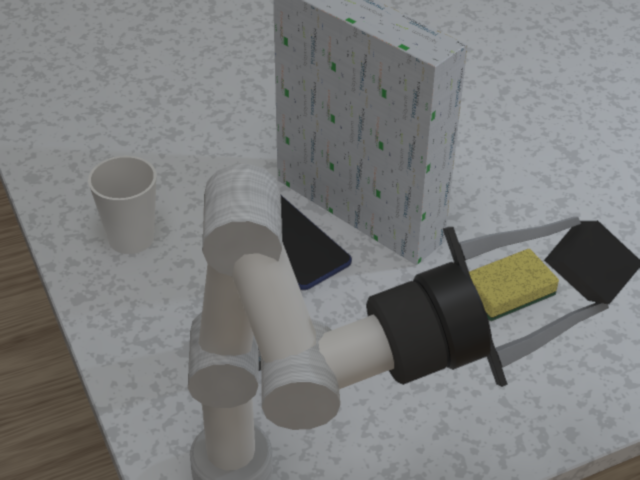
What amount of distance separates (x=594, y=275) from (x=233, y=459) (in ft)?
1.229

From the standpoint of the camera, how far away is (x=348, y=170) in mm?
1307

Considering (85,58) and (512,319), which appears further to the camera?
(85,58)

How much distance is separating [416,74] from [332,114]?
153 mm

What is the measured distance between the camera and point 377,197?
129.6cm

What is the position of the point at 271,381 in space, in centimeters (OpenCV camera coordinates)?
(-3.6, 10.6, 86.5)

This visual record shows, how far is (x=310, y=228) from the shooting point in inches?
52.97

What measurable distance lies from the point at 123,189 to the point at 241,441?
1.319 feet

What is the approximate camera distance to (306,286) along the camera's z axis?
1280 millimetres

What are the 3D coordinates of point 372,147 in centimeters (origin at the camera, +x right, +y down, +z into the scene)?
(5.7, -10.1, 125.5)

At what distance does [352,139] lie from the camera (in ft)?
4.173

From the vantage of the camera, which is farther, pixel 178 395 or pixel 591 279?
pixel 178 395

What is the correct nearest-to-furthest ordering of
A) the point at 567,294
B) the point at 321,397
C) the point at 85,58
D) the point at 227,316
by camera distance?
the point at 321,397 < the point at 227,316 < the point at 567,294 < the point at 85,58

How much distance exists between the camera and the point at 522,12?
5.552ft

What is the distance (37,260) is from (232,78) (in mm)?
406

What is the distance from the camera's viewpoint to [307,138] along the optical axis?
52.31 inches

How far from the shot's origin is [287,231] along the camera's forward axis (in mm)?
1341
